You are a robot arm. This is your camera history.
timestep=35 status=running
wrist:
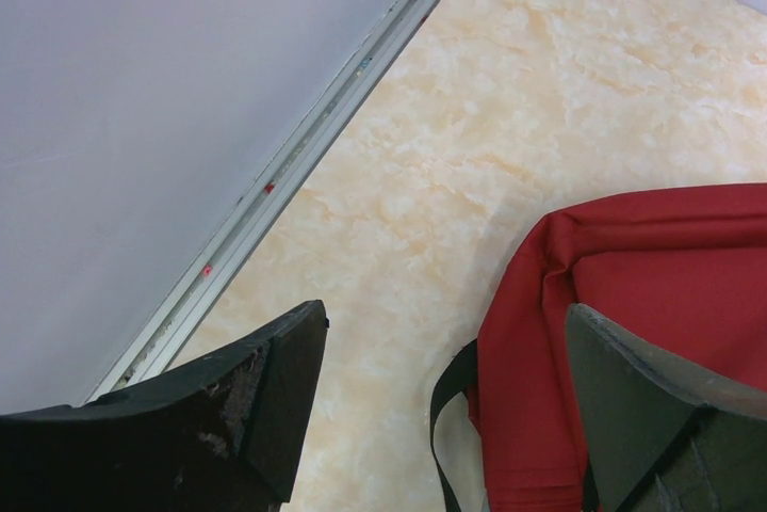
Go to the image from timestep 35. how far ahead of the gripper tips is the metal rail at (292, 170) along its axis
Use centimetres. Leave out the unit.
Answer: 25.7
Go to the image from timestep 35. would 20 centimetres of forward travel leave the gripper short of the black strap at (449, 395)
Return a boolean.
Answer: False
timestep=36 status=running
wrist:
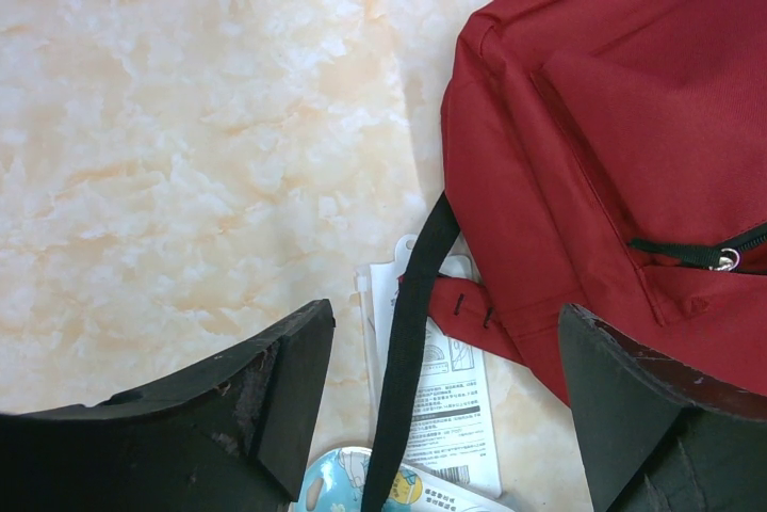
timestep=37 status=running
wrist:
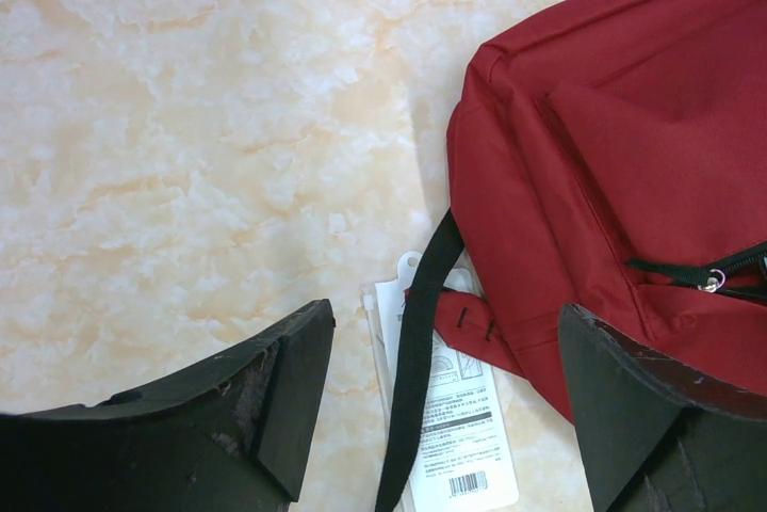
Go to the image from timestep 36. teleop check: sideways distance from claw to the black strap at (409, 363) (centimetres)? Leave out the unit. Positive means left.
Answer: 2.2
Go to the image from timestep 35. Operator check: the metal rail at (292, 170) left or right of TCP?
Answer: left
